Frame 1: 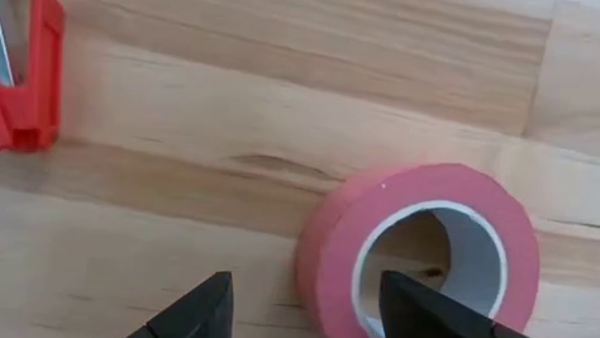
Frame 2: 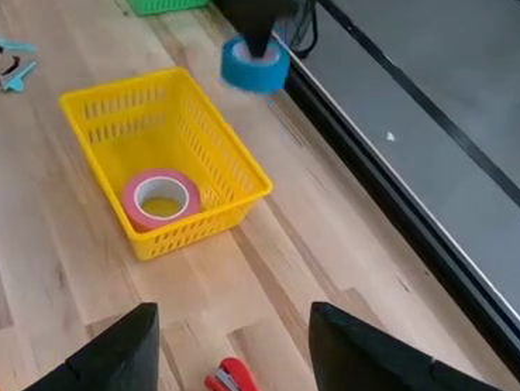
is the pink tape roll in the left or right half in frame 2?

Left

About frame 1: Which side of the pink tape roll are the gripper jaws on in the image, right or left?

Left

